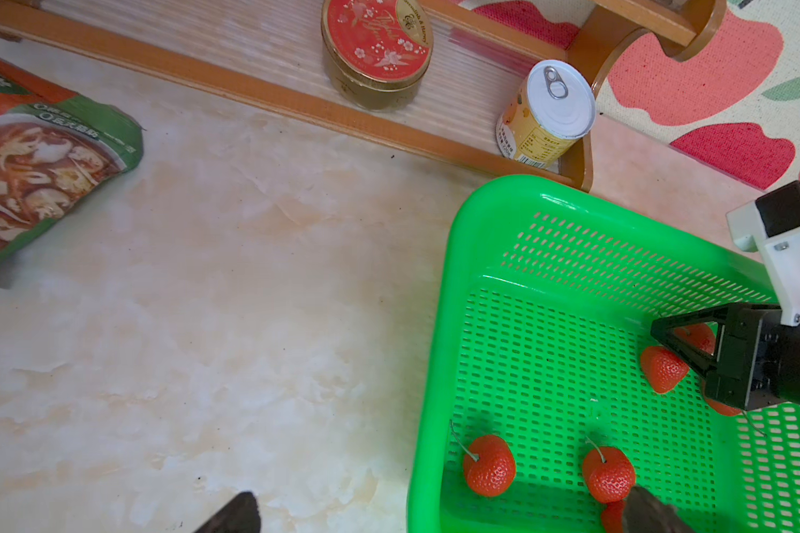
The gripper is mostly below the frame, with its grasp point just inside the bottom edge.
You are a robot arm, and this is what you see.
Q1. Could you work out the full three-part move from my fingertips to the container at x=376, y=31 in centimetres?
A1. 5.3 centimetres to the left, 14.5 centimetres up and 31.8 centimetres forward.

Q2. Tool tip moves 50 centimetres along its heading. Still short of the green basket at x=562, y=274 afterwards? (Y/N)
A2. N.

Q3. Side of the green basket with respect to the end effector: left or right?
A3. Right.

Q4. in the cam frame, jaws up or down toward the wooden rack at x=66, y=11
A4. Up.

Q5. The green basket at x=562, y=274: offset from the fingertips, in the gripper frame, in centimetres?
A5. 11.2 centimetres to the right, 3.6 centimetres down and 23.7 centimetres forward.

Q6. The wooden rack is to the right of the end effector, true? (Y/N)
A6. N.

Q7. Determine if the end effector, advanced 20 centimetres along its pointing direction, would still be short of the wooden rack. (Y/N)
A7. Y.

